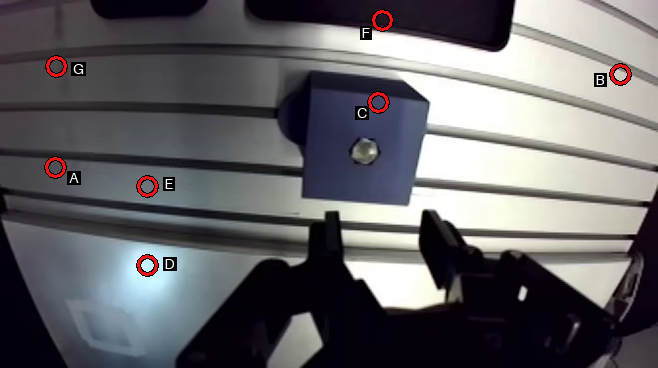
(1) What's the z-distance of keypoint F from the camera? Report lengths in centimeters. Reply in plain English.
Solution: The range from the camera to keypoint F is 25.7 centimetres.
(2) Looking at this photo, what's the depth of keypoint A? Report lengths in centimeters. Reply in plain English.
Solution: The distance between the lens and keypoint A is 31.2 centimetres.
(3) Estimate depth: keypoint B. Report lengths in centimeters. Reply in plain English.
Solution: The distance between the lens and keypoint B is 26.9 centimetres.
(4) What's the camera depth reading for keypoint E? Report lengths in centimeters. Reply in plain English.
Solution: The range from the camera to keypoint E is 32.3 centimetres.
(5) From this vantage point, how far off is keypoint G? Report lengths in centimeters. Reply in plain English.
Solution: Keypoint G sits 26.6 centimetres from the camera.
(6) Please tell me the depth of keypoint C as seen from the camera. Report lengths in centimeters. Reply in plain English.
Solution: The distance from the camera to keypoint C is 22.0 centimetres.
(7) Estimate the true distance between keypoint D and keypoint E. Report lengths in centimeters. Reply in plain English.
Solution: The estimated distance from keypoint E to keypoint D is 8.7 centimetres.
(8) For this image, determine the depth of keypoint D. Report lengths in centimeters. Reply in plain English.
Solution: Relative to the camera, keypoint D sits at a depth of 35.1 centimetres.
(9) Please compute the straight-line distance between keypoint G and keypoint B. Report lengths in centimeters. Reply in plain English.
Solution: The segment joining keypoint G and keypoint B has a length of 53.6 centimetres.
